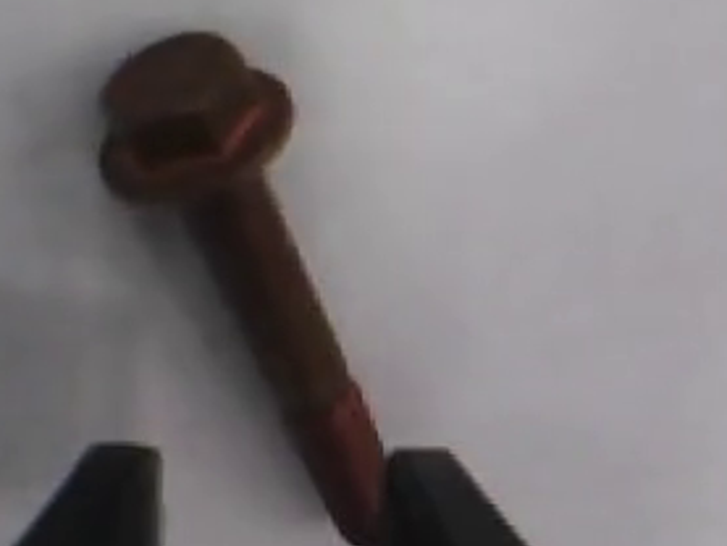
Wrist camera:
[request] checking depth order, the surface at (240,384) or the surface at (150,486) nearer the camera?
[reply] the surface at (150,486)
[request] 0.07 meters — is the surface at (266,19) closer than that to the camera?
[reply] nope
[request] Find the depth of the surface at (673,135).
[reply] roughly 0.165 meters
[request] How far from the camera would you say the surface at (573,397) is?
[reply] roughly 0.181 meters
